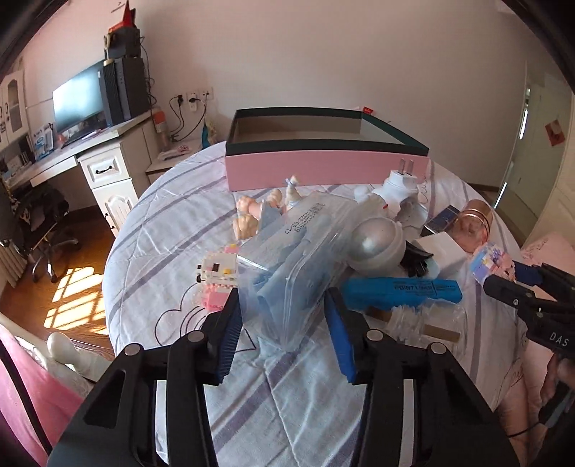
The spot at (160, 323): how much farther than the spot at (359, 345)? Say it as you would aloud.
Six centimetres
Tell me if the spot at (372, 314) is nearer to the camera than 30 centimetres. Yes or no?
Yes
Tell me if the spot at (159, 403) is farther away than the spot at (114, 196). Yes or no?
No
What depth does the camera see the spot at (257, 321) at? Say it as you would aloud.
Eleven centimetres
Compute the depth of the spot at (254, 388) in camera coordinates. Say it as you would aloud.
Ten centimetres
